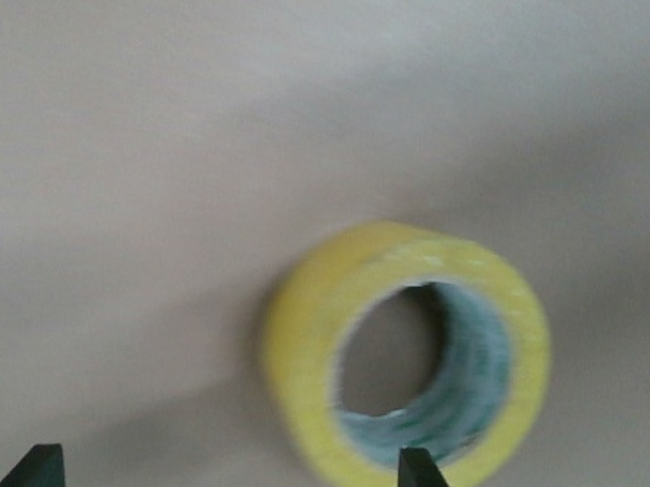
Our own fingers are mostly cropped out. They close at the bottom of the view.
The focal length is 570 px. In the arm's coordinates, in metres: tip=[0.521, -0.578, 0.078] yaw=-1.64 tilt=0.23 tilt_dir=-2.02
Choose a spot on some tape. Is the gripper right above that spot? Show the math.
Tape: at (297, 350)
Spot straight below the gripper: (199, 375)
Gap right in the picture: about 0.033 m
Gap up in the picture: about 0.022 m
Picture right, in the arm's axes = (cos(yaw), sin(yaw)) = (cos(-1.64), sin(-1.64)) = (-0.069, -0.998)
Picture up, in the arm's axes = (-sin(yaw), cos(yaw)) = (0.998, -0.069)
Move = gap right * picture right + gap up * picture up = 0.033 * (-0.069, -0.998) + 0.022 * (0.998, -0.069) = (0.020, -0.034) m
Target = tip + move = (0.521, -0.578) + (0.020, -0.034) = (0.541, -0.612) m
Distance to move = sqrt(0.020^2 + (-0.034)^2) = 0.039 m
Lined up (within 0.02 m)? 0.039 >= 0.02, so no
